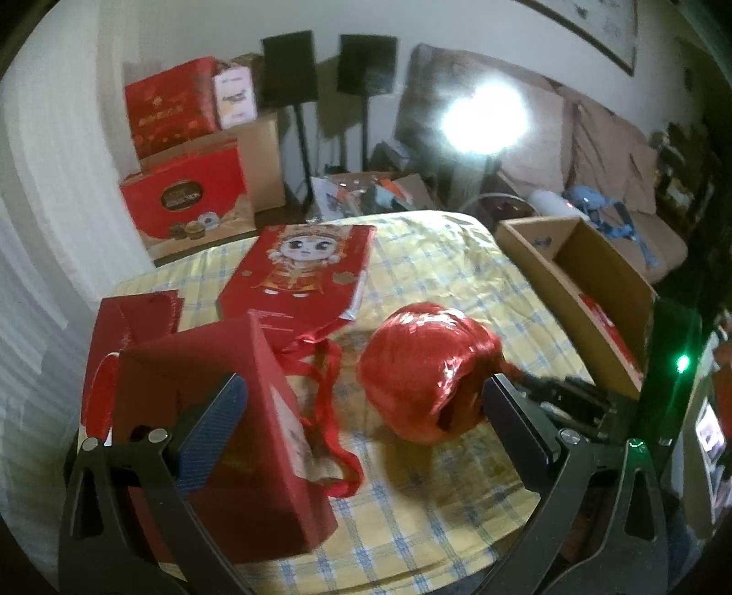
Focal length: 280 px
The range from the camera to the bright lamp at (485, 115) is 53cm.
The surface at (483, 182) sits 58cm from the camera.
In this image, the depth of the yellow checked tablecloth at (439, 284) is roughly 32cm.
